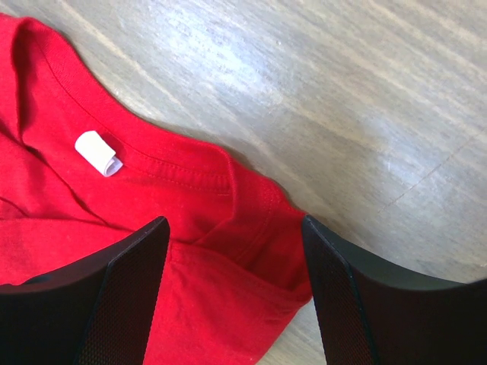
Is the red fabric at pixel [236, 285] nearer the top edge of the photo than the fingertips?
No.

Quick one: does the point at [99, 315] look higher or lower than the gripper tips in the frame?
In the frame, the point at [99, 315] appears lower than the gripper tips.

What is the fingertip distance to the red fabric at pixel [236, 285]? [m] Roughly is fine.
Close to 0.04 metres.

